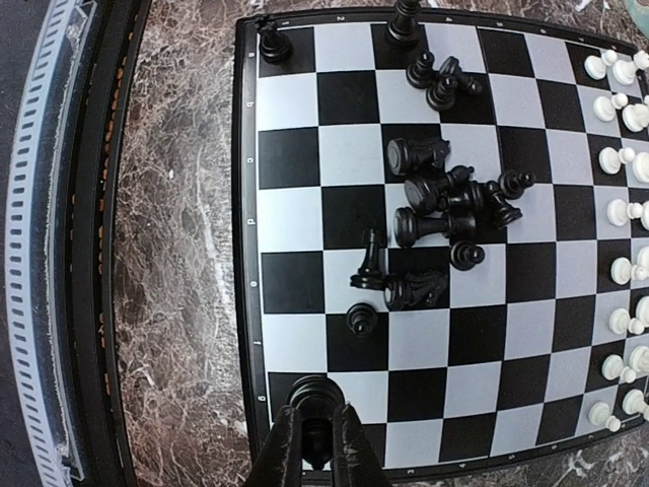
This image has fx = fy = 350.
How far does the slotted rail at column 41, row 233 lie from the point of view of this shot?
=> 20.3cm
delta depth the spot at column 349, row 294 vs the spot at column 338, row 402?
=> 7.7cm
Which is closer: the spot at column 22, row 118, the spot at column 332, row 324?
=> the spot at column 332, row 324
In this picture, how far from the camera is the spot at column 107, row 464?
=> 20.4cm
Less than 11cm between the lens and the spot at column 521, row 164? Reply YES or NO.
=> NO
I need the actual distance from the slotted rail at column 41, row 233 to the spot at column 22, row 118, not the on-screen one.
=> 10.6cm
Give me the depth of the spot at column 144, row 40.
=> 19.8cm
